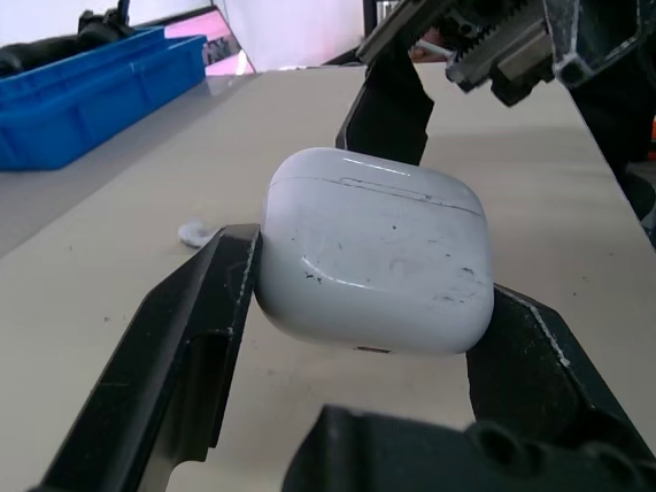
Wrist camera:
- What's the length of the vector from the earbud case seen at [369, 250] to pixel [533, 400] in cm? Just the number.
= 3.8
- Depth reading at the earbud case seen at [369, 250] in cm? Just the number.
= 8.6
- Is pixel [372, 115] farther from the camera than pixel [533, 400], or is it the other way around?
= pixel [372, 115]
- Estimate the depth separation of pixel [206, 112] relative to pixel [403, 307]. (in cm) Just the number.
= 49.7
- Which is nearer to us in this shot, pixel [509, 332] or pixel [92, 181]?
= pixel [509, 332]
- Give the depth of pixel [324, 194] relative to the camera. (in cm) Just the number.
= 9.1
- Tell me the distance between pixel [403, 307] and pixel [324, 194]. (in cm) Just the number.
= 2.7
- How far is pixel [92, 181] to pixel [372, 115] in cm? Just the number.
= 37.2
